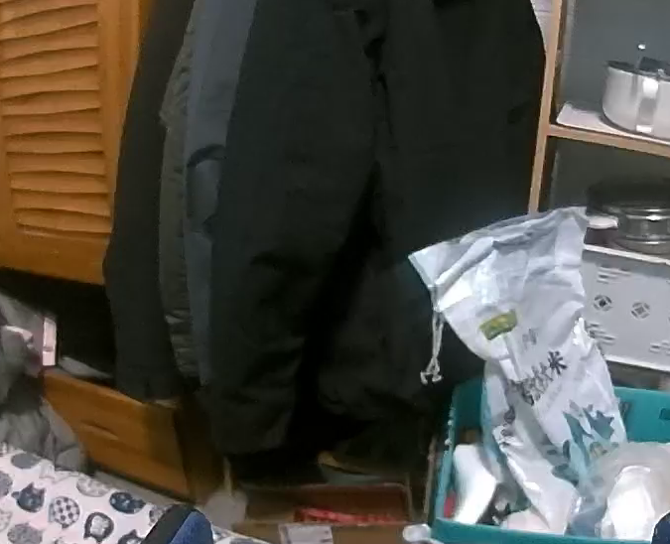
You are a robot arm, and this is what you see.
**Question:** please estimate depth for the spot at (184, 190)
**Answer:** about 69.3 centimeters

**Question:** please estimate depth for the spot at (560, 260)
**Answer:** about 67.7 centimeters

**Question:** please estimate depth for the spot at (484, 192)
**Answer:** about 73.6 centimeters

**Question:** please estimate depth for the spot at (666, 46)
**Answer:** about 89.9 centimeters

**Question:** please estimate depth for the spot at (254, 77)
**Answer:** about 64.0 centimeters

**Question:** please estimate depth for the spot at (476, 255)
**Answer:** about 61.2 centimeters

